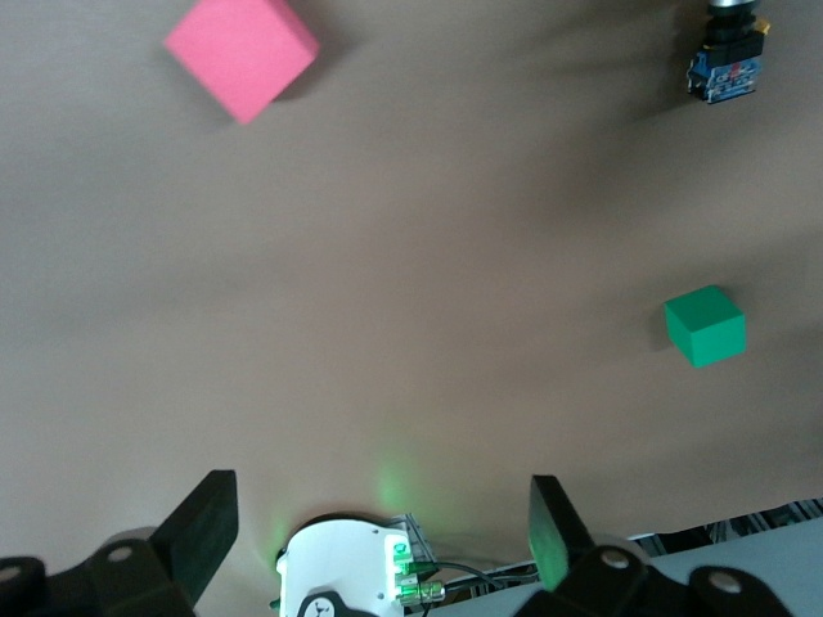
1. Would nudging the camera rightward bring the green cube near (x=706, y=325) closer to the middle of the view?
[a] yes
[b] no
a
2. If the button near (x=727, y=67) slides right in the image, does the sideways gap between it and the red cube near (x=242, y=54) get smaller?
[a] yes
[b] no
b
3. A vertical line sweeps across the photo from right to left. Which does it reach last, the green cube near (x=706, y=325) or the red cube near (x=242, y=54)?
[a] the red cube
[b] the green cube
a
4. Raising the minimum range of a depth filter until one of the green cube near (x=706, y=325) or the red cube near (x=242, y=54) is dropped, which goes first?
[a] the green cube
[b] the red cube
b
5. In a re-render with exponential distance fog, which would show weaker contrast, the red cube near (x=242, y=54) or the green cube near (x=706, y=325)?
[a] the red cube
[b] the green cube
b
